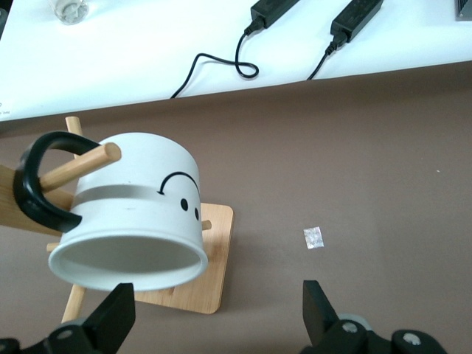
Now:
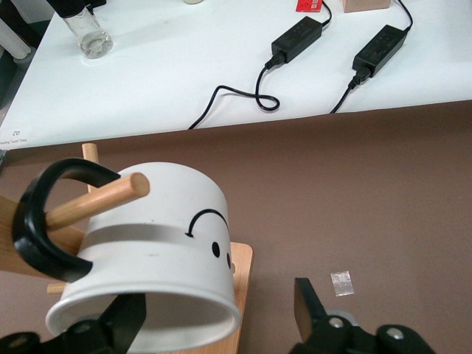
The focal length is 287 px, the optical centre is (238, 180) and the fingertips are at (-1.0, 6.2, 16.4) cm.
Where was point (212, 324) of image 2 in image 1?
[184, 266]
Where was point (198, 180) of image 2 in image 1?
[168, 147]
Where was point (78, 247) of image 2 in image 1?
[70, 206]
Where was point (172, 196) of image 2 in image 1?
[145, 161]
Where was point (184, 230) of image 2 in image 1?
[156, 189]
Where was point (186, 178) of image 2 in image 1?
[158, 146]
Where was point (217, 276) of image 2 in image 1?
[185, 225]
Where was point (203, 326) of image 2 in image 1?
[177, 267]
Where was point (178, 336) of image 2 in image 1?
[158, 278]
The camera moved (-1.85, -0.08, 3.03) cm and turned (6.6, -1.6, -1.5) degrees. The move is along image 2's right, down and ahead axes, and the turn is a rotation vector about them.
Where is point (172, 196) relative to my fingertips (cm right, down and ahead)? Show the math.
In image 1: (145, 161)
Lens distortion: small
Corrected for the turn = (145, 161) rotated by (-6.6, 1.6, 1.5) degrees = (154, 192)
Parallax in x = 154 - 172 = -18 px
Pixels from centre = 154 - 238 = -84 px
Depth = (focal length * move right - pixels from centre * move ahead) / parallax = (287 * (-1.85) - (-84) * 3.03) / (-18) = (-530.95 - (-254.52)) / (-18) = -276.43 / (-18) = 15.4 cm
Right of the camera = (x - centre x) * depth / focal length = (172 - 238) * 15.4 / 287 = -3.5 cm
Down from the camera = (y - centre y) * depth / focal length = (196 - 180) * 15.4 / 287 = 0.9 cm
From the fingertips = (right, down, depth) - fingertips = (-3.5, 0.9, 15.4) - (-1.0, 6.2, 16.4) = (-2.5, -5.3, -1.0) cm
Between the fingers? no
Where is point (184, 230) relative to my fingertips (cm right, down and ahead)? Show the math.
In image 1: (156, 189)
Lens distortion: small
Corrected for the turn = (156, 189) rotated by (-6.6, 1.6, 1.5) degrees = (163, 220)
Parallax in x = 163 - 184 = -21 px
Pixels from centre = 163 - 238 = -75 px
Depth = (focal length * move right - pixels from centre * move ahead) / parallax = (287 * (-1.85) - (-75) * 3.03) / (-21) = (-530.95 - (-227.25)) / (-21) = -303.7 / (-21) = 14.5 cm
Right of the camera = (x - centre x) * depth / focal length = (184 - 238) * 14.5 / 287 = -2.7 cm
Down from the camera = (y - centre y) * depth / focal length = (230 - 180) * 14.5 / 287 = 2.5 cm
From the fingertips = (right, down, depth) - fingertips = (-2.7, 2.5, 14.5) - (-1.0, 6.2, 16.4) = (-1.7, -3.7, -1.9) cm
Between the fingers? no
